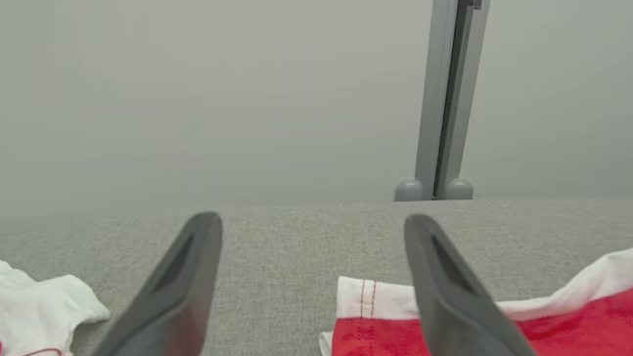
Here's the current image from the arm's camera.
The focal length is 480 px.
How far does the spot at x=299, y=150 sit from the spot at x=311, y=222 in inches?
11.4 inches
For my depth test, please say which of the spot at x=311, y=222 and the spot at x=327, y=293 is the farther object.
the spot at x=311, y=222
How far is the spot at x=299, y=150 from me, looking through this camera in inches?
24.9 inches
distance from camera to the spot at x=135, y=109 in inches?
23.6 inches
Give me the depth of the spot at x=440, y=124. Use inches.
24.7 inches
How far off is the spot at x=269, y=129 from whoever took this picture in inches?
24.3 inches
Looking at this photo, what's the depth of the spot at x=33, y=20 in inches?
21.6 inches
